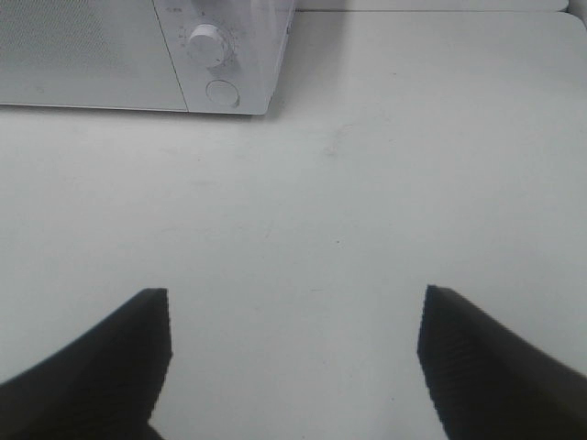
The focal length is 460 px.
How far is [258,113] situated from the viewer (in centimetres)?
51.6

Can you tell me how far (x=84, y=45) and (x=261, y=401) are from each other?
1.264 feet

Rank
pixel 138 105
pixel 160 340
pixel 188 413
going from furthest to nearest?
pixel 138 105, pixel 188 413, pixel 160 340

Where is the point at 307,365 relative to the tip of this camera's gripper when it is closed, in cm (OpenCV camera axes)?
(1.1, 9.4, 23.4)

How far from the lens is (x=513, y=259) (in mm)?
399

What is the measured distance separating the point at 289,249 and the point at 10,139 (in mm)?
371

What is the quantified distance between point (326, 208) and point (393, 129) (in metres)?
0.134

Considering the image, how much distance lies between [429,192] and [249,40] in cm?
22.8

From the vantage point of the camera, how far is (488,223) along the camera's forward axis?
42.5 cm

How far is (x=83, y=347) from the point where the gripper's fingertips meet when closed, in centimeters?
5.2

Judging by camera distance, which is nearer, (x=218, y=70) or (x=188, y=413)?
(x=188, y=413)

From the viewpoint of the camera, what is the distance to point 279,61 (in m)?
0.561

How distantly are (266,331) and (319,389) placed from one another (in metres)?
0.062

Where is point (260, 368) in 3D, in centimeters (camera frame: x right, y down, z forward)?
(-2.6, 12.8, 35.6)

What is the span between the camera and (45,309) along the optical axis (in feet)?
1.315

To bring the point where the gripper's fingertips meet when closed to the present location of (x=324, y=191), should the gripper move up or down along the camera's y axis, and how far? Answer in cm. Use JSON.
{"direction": "up", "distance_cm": 4.3}

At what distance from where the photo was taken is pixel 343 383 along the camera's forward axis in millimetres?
344

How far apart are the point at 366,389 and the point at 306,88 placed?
362 millimetres

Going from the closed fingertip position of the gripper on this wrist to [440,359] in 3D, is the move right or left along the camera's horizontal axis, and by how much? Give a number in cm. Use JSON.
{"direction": "right", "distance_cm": 3.4}

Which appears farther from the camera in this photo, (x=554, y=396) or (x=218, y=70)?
(x=218, y=70)

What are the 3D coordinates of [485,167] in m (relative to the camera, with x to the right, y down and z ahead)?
(0.195, -0.036, 0.468)

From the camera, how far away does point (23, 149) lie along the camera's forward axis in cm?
53.2

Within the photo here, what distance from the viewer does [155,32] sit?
17.67 inches

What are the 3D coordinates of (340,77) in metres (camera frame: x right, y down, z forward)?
(0.059, -0.158, 0.577)

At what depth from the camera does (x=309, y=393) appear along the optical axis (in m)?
0.341

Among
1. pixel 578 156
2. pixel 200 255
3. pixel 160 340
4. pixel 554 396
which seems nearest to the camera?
pixel 554 396

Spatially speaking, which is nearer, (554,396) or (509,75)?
(554,396)
